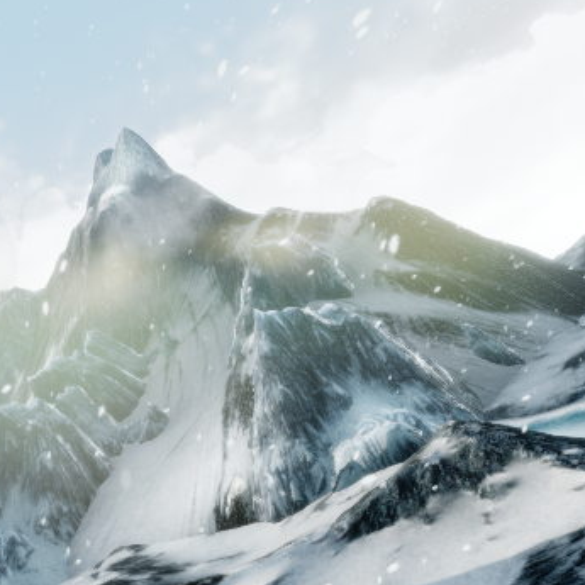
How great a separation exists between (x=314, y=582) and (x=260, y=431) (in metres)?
8.77

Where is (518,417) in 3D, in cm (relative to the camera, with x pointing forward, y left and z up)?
(1593, -575, -328)

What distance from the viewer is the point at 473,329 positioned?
23.2 metres

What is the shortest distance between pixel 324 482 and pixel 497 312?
13.9 metres

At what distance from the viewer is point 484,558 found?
768 centimetres

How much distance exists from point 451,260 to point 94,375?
20492mm

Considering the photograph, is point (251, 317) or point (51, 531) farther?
point (251, 317)

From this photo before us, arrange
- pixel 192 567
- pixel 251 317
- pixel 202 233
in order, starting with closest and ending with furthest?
pixel 192 567
pixel 251 317
pixel 202 233

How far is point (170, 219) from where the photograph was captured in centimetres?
4564

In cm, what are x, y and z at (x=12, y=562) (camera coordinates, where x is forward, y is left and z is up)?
(1791, 974, -937)

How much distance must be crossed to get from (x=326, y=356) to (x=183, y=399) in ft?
35.3

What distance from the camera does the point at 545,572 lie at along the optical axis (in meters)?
6.55

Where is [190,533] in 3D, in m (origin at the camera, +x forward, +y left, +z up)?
(16.69, 3.23, -7.33)

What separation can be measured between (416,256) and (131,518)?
1903cm

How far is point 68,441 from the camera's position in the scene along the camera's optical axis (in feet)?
76.3

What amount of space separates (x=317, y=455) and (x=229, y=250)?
80.7 feet

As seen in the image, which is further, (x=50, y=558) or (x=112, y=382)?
(x=112, y=382)

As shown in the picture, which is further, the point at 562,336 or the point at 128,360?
the point at 128,360

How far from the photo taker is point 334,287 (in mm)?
27765

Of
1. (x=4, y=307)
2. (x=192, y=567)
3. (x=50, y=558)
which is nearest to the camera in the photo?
(x=192, y=567)

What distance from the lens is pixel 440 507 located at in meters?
9.49

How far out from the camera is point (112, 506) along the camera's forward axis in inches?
796

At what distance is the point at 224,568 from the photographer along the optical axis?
11.8m
